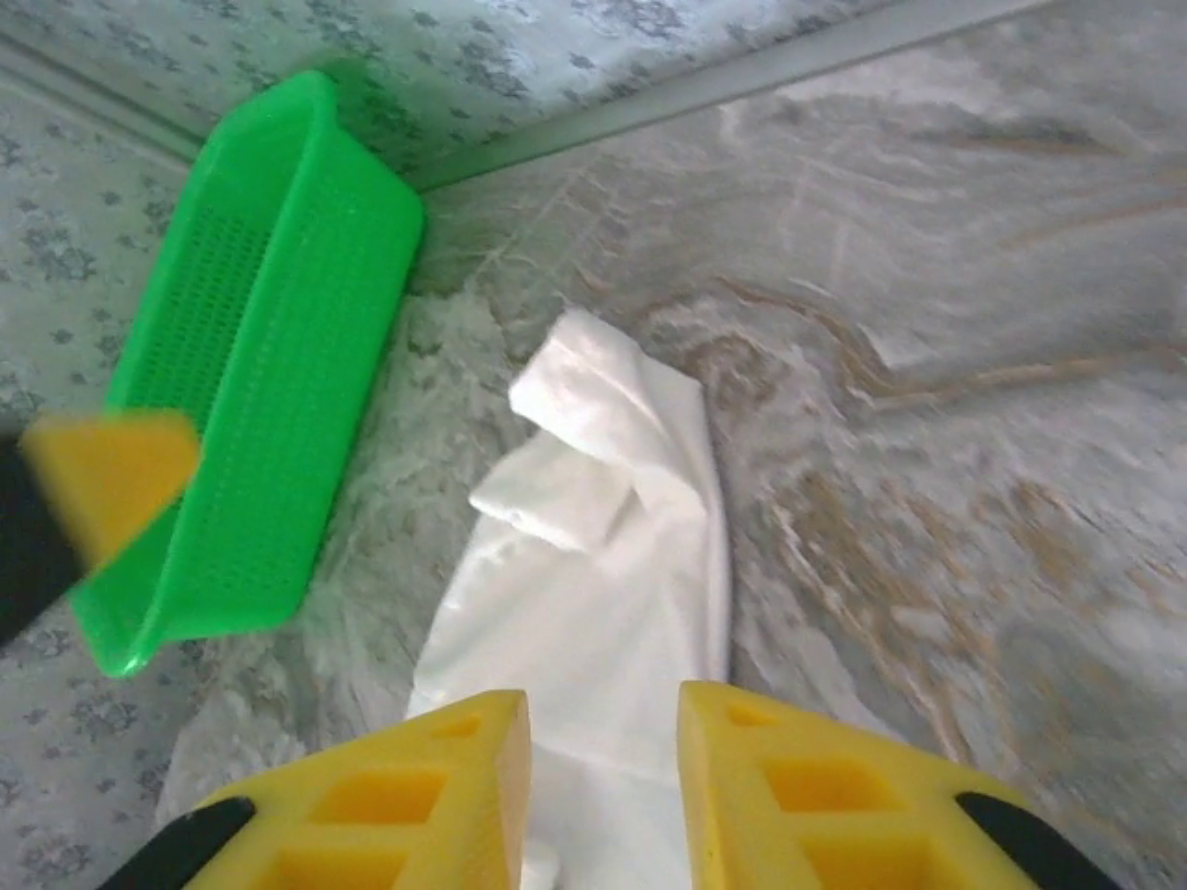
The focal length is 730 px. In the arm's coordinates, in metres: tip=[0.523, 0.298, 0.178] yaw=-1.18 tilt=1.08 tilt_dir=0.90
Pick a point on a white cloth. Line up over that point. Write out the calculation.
White cloth: pixel (587, 601)
Where the gripper would land: (977, 745)
Offset right in the image ≈ -0.140 m
Offset up in the image ≈ 0.062 m
Image right, in the arm's axes = (cos(yaw), sin(yaw)) = (cos(-1.18), sin(-1.18)) = (0.381, -0.925)
Image up, in the arm's axes = (-sin(yaw), cos(yaw)) = (0.925, 0.381)
Move = offset right × image right + offset up × image up = -0.140 × (0.381, -0.925) + 0.062 × (0.925, 0.381) = (0.004, 0.153) m
New position = tip + move = (0.523, 0.298) + (0.004, 0.153) = (0.527, 0.451) m
Distance to move = √(0.004² + 0.153²) = 0.153 m
Lined up before the move (within 0.02 m)? 0.153 ≥ 0.02, so no
